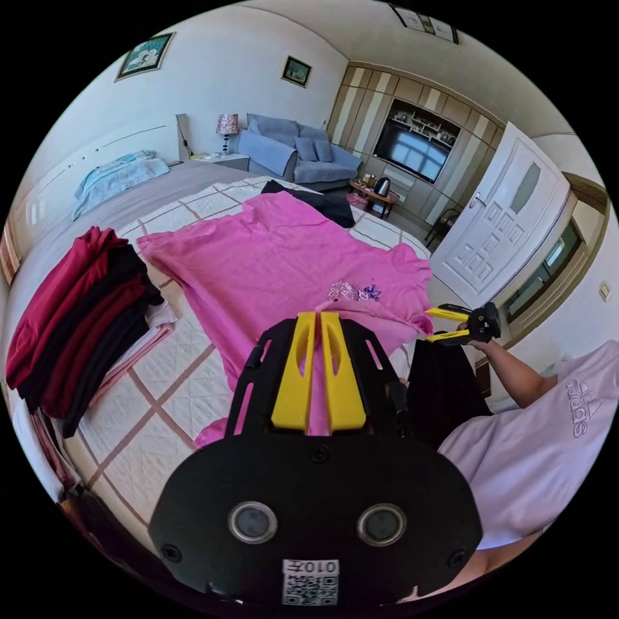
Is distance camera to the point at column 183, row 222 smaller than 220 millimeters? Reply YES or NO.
NO

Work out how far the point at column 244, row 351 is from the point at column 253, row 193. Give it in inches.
26.8 inches

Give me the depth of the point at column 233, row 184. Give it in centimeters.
66.3 centimeters

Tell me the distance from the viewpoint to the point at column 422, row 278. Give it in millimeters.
497 millimeters

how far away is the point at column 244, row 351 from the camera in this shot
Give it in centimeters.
26.0 centimeters

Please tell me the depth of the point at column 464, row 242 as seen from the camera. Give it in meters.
1.329 meters

